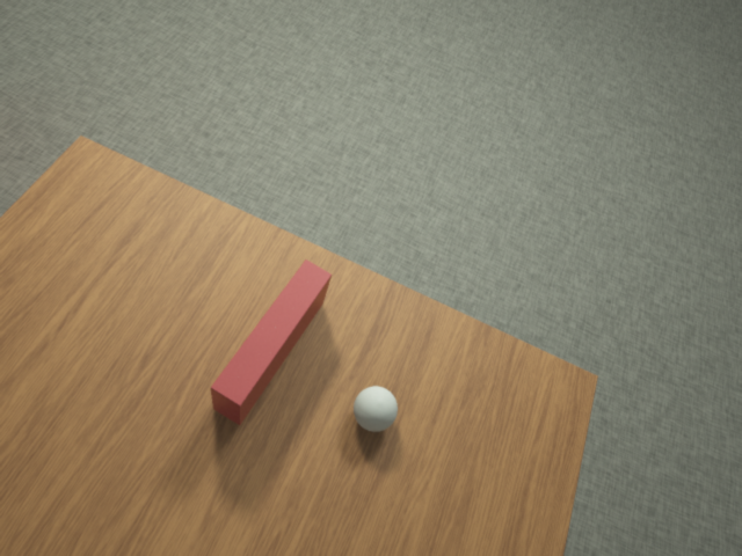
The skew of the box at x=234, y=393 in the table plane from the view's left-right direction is 61 degrees.
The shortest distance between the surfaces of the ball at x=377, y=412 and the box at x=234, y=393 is 14 cm.
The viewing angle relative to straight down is 31 degrees.
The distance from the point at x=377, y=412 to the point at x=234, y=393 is 22 cm.
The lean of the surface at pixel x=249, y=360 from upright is 90 degrees.
